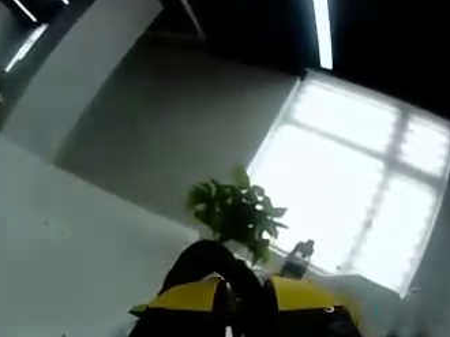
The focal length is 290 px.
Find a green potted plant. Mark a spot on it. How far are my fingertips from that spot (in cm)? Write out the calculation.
Where the fingertips would meet: pixel (233, 257), depth: about 12.4 cm
Green potted plant: pixel (239, 214), depth: about 94.9 cm
Forward = object depth - fingertip depth = 94.9 - 12.4 = 82.5 cm
Right of the fingertips: about 0.5 cm
Down from the fingertips: about 17.9 cm
Distance = sqrt(forward^2 + right^2 + down^2) = sqrt(82.5^2 + 0.5^2 + 17.9^2) = 84.4 cm
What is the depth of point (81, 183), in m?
0.951
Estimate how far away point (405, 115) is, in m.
2.501
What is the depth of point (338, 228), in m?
2.257
